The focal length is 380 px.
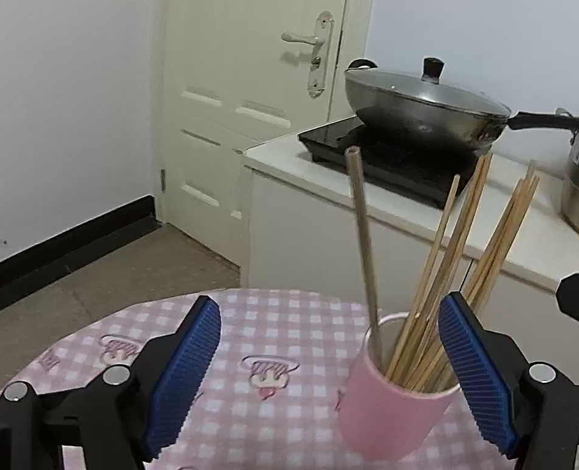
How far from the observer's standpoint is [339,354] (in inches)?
14.67

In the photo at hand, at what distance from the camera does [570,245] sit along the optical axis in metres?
0.46

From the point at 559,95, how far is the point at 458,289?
1.835 feet

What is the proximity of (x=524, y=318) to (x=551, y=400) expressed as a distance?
46.1 cm

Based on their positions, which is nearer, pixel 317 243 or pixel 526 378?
pixel 526 378

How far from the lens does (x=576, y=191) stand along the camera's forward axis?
0.49m

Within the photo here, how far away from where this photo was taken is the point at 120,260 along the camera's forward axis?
1524mm

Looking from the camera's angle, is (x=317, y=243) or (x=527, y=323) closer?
(x=527, y=323)

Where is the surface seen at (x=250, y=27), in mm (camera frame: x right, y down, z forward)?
(-138, -660, 1084)

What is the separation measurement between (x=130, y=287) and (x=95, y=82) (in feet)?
2.70

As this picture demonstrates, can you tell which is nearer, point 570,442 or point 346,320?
point 570,442

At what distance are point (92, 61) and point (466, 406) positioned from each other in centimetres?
156.8

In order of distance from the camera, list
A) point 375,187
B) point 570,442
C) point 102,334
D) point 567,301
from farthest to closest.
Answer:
point 375,187 > point 102,334 > point 567,301 > point 570,442

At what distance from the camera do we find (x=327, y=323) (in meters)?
0.41

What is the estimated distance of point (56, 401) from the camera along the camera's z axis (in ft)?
0.24

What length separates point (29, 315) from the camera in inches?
46.42

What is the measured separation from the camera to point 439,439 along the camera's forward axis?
0.939ft

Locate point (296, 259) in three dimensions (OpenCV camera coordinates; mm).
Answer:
(11, 41, 638)

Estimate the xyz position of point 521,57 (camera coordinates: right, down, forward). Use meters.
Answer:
(0.520, -0.397, 0.668)

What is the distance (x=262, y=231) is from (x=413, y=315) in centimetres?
42.0

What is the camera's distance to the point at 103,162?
1.49 metres

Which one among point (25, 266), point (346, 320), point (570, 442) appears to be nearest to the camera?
point (570, 442)

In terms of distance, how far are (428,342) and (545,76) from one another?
2.439 ft
